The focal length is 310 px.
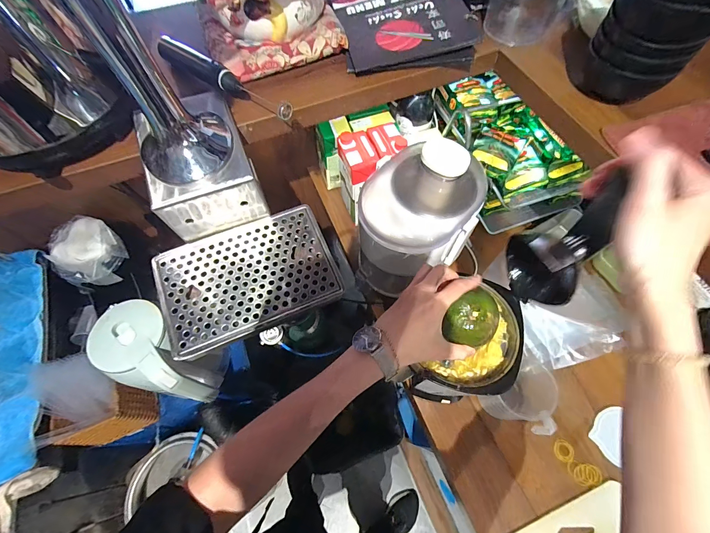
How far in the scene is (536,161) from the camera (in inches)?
22.39

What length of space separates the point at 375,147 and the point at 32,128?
0.510 m

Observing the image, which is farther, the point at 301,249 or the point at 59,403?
the point at 59,403

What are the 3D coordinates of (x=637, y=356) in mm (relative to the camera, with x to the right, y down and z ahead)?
(210, 67, 231)

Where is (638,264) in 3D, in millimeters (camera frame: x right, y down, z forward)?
(205, -2, 225)

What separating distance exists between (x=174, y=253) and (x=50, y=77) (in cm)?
24.0

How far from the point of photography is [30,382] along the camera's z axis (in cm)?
60.0

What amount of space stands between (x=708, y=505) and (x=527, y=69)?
1.822ft

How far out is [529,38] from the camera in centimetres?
51.5

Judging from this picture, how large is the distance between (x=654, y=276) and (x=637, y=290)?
0.014 meters

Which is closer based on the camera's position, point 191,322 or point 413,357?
point 413,357

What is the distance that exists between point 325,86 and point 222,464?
49.0 cm

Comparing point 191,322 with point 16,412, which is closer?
point 191,322

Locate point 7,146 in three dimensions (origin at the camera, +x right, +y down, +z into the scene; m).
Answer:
(-0.411, -0.141, 0.367)

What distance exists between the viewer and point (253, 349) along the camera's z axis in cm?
104.5

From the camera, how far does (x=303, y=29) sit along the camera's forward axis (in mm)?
480

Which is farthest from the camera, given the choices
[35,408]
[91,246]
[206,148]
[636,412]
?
[91,246]

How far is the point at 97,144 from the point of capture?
41.0cm

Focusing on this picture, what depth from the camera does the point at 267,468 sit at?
0.286 metres

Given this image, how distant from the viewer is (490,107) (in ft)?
1.924

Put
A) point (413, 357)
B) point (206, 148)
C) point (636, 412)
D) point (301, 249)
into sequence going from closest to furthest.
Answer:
point (636, 412)
point (413, 357)
point (206, 148)
point (301, 249)

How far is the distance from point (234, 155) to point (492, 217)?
56.6 centimetres

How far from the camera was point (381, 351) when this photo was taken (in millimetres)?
320
